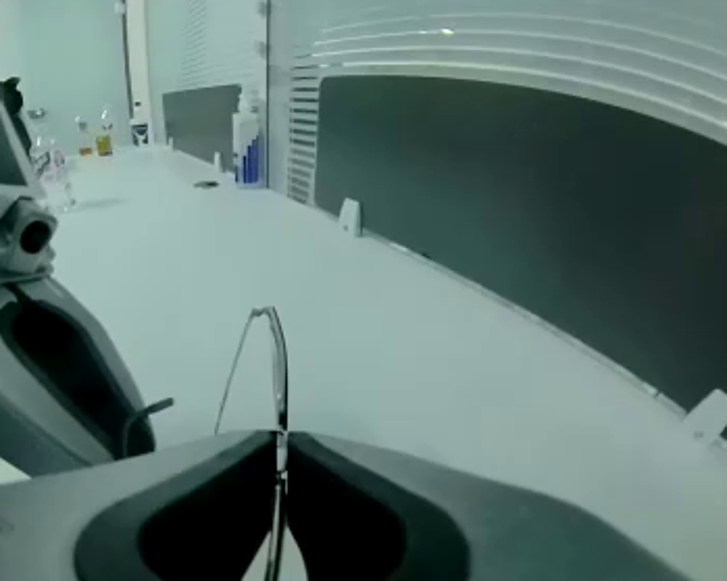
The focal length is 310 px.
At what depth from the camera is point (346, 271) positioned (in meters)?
0.42

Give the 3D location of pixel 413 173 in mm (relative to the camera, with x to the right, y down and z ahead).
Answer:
(72, -158, 423)

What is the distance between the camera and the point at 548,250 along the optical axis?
337 millimetres

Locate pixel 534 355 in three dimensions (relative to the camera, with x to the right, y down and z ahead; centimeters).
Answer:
(18.3, 6.8, 32.9)

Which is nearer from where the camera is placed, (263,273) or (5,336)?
(5,336)

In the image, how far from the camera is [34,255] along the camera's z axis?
10.0cm

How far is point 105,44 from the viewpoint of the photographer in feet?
4.47

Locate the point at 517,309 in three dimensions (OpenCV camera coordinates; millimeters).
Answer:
(189, 24, 383)

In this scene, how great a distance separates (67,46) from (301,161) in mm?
2469

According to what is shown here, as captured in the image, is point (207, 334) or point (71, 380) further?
point (207, 334)

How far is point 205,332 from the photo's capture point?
0.28 meters

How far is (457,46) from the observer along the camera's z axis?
344 mm

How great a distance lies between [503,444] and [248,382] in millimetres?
211

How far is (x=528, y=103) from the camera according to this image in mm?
296

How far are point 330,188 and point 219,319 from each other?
34.0cm

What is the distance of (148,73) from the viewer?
1126 mm

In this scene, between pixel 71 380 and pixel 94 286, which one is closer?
pixel 71 380

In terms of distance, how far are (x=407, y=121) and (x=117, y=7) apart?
103.37 inches

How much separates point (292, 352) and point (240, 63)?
75.0 cm

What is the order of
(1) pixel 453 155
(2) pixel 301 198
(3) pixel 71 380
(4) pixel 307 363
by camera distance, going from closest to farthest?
(3) pixel 71 380 → (4) pixel 307 363 → (1) pixel 453 155 → (2) pixel 301 198

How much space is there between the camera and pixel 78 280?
0.30 m

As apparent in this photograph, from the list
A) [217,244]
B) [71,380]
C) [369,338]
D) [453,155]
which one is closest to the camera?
[71,380]

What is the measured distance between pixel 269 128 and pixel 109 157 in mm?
935
